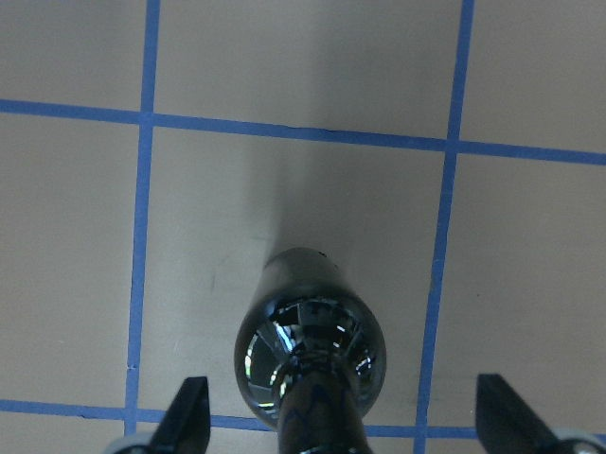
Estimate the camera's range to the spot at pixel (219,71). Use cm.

roughly 34 centimetres

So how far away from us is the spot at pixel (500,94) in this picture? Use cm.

roughly 35 centimetres

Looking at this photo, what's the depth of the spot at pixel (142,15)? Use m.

roughly 0.33 metres

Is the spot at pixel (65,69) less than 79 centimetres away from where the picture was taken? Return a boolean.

true

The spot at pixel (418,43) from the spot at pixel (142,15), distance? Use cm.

roughly 21 centimetres

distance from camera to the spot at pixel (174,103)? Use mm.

roughly 338 millimetres

